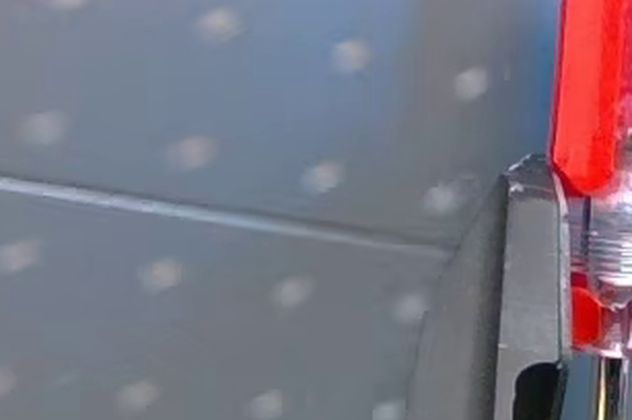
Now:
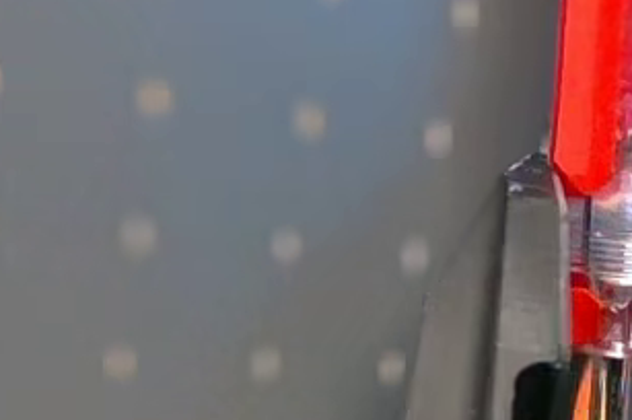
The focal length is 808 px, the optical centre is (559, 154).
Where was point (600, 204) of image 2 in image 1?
moved
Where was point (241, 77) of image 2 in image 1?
hidden
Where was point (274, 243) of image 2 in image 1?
out of view
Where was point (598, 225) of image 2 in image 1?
moved
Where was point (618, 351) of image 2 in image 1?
moved
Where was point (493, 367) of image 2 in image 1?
on the gripper
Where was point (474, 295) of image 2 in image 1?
on the gripper
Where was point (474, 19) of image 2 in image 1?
out of view
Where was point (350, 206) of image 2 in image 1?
out of view
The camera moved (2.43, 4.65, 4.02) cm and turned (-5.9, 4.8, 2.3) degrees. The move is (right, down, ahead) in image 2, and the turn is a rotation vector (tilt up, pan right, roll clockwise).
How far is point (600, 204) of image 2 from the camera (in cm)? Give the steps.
In image 1: it moved, so can't triangulate
Depth ≈ 11.4 cm
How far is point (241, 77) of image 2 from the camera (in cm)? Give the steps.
In image 1: hidden, so can't triangulate
Depth ≈ 14.3 cm
